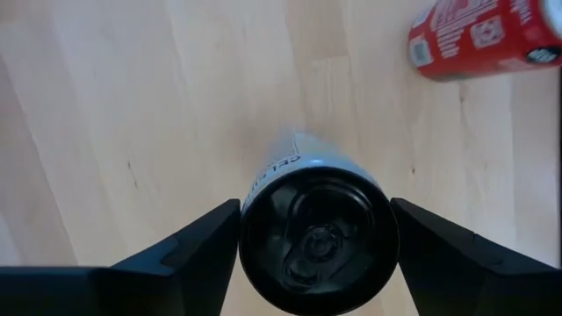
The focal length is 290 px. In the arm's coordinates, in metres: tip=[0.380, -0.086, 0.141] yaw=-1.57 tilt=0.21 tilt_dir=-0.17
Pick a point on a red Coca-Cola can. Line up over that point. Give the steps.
Red Coca-Cola can: pixel (479, 38)
Where the gripper would land: (309, 210)
Offset right in the picture ≈ 0.103 m
Offset up in the picture ≈ 0.081 m
Picture right, in the arm's axes = (cos(yaw), sin(yaw)) = (cos(-1.57), sin(-1.57)) = (0.001, -1.000)
Picture up, in the arm's axes = (-sin(yaw), cos(yaw)) = (1.000, 0.001)
Move = offset right × picture right + offset up × picture up = 0.103 × (0.001, -1.000) + 0.081 × (1.000, 0.001) = (0.081, -0.103) m
Target = tip + move = (0.380, -0.086) + (0.081, -0.103) = (0.461, -0.189) m
Length of the move = √(0.081² + (-0.103)²) = 0.131 m
Lined up to begin with (within 0.02 m)? 0.131 ≥ 0.02, so no
